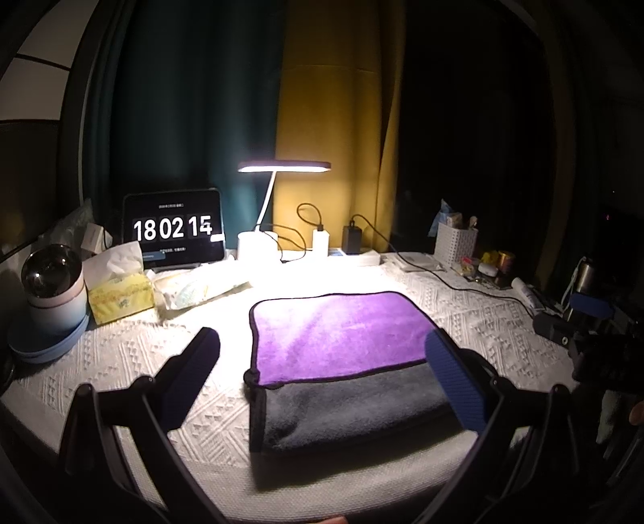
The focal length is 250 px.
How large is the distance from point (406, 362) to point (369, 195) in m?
0.439

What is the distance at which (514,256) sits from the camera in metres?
0.552

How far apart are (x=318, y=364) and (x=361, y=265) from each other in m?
0.362

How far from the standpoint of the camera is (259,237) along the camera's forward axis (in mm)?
542

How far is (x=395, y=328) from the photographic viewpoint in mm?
371

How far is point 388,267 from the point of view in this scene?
24.56 inches

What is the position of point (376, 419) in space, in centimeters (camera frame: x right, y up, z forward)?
(5.4, -15.3, 19.8)

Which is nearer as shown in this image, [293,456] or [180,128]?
[293,456]

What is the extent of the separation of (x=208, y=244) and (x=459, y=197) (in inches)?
28.50

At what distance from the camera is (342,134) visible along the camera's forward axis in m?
0.526

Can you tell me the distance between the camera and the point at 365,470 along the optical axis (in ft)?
0.524

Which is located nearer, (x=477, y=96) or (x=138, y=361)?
(x=138, y=361)

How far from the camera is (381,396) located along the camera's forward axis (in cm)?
23.7

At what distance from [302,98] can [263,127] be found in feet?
0.379

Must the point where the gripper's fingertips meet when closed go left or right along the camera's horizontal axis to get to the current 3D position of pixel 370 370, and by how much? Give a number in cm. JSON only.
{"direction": "right", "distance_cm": 6.2}

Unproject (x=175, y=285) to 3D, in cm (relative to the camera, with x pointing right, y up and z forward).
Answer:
(-24.7, -4.3, 36.9)

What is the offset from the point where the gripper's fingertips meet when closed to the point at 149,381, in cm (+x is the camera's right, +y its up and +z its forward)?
(-5.8, -0.6, -6.9)

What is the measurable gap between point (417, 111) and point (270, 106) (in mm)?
403

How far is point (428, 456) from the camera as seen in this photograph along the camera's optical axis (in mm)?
167

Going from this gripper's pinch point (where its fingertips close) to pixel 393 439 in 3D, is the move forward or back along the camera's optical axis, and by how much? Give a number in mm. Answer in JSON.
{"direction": "forward", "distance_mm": 62}

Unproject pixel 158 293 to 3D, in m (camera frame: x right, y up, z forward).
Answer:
(-0.297, -0.060, 0.381)

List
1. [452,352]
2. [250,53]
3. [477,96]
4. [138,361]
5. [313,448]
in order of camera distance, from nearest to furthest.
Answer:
1. [452,352]
2. [313,448]
3. [138,361]
4. [250,53]
5. [477,96]

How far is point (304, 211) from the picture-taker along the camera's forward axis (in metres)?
0.612

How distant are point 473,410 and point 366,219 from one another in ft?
1.997

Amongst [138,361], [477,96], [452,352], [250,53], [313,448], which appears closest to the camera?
[452,352]

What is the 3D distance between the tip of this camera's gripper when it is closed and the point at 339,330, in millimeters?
245

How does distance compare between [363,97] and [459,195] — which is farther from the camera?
[459,195]
